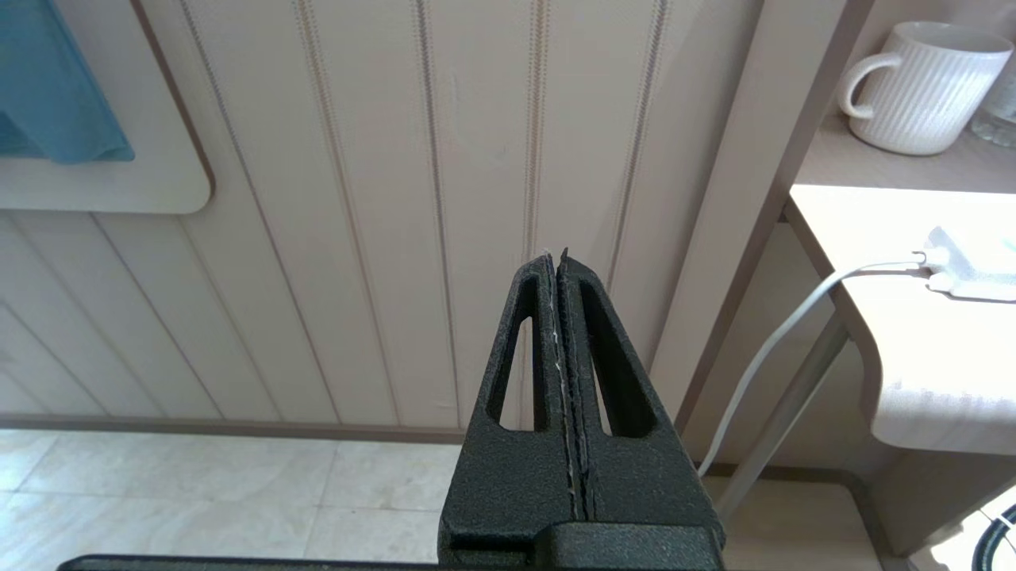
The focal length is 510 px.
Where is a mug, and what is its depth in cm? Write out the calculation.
Pixel: (937, 66)
Opposite edges: (879, 54), (972, 114)
Span in pixels = √((972 − 879)² + (114 − 54)²) = 111 px
Physical span ≈ 9.6 cm
Depth = focal length × physical span ÷ span in pixels = 510 × 9.6 ÷ 111 = 44.1 cm
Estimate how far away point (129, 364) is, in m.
0.83
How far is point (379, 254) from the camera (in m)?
0.69
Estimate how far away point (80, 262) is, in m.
0.70
